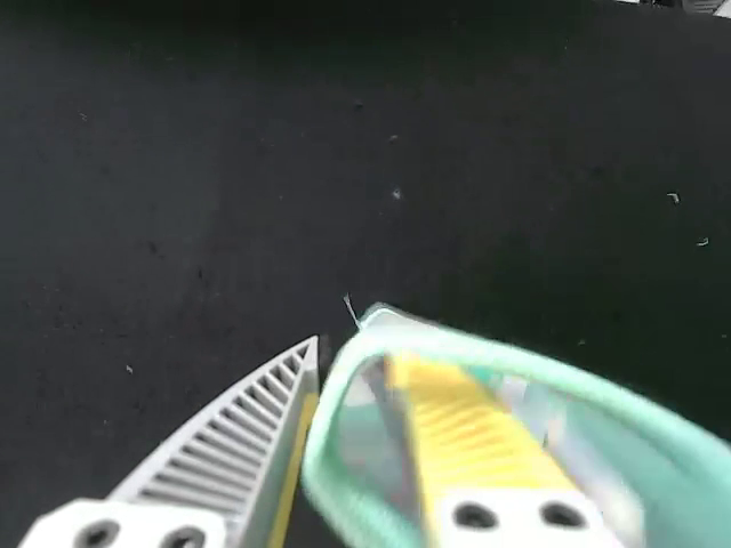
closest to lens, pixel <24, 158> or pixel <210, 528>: pixel <210, 528>
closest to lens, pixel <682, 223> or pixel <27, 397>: pixel <27, 397>
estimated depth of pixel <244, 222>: 12.5 in
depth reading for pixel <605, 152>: 14.1 in
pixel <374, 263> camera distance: 12.4 in
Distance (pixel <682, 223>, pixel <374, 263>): 8.2 in
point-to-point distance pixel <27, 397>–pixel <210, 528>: 9.8 in
